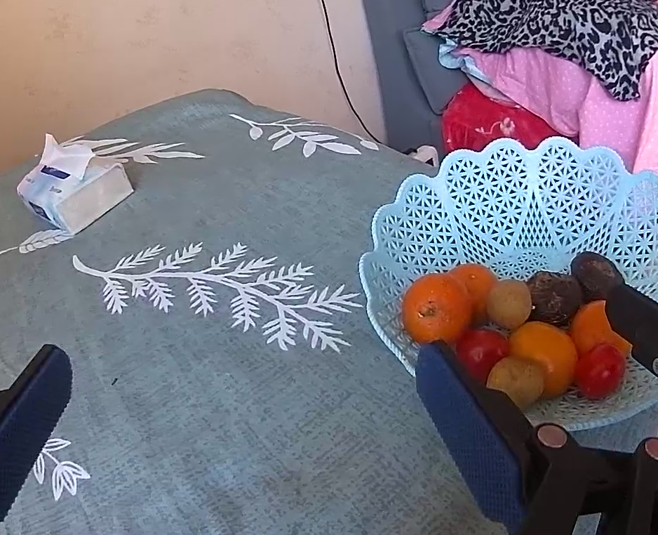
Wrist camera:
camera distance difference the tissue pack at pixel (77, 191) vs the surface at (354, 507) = 199 mm
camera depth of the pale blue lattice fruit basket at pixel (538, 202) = 290 mm
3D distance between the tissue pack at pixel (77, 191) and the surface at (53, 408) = 366 mm
